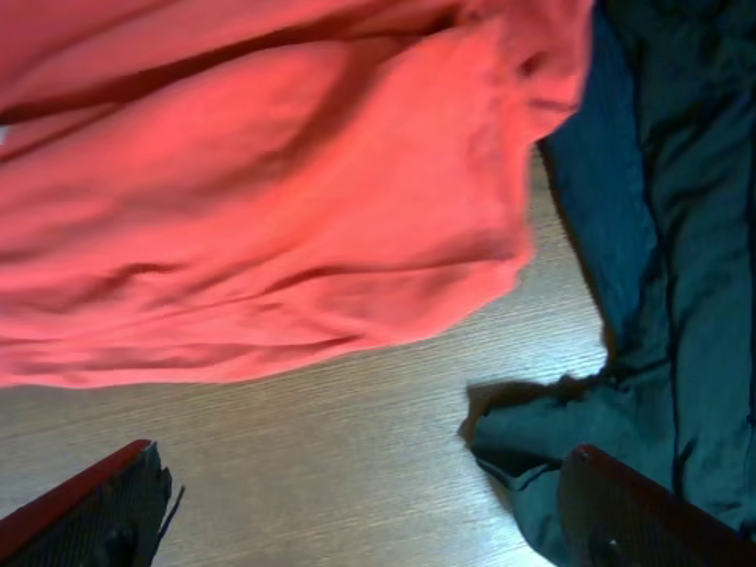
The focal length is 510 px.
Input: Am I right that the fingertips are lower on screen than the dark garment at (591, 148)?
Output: yes
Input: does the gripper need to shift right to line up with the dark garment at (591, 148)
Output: yes
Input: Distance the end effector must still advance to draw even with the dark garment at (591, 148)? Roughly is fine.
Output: 221 millimetres
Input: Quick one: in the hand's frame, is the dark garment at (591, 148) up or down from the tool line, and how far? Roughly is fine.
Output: up: 21 millimetres
